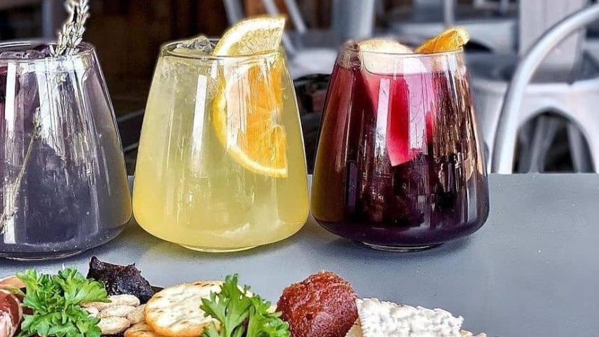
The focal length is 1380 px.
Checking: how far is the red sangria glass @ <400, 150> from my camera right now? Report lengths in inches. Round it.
27
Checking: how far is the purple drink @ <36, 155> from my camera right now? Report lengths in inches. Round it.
27
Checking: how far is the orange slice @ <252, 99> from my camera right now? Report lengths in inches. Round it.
27
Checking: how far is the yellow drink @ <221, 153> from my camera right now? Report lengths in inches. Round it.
27
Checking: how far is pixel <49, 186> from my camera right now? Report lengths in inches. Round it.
27
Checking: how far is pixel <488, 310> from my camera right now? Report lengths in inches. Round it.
26
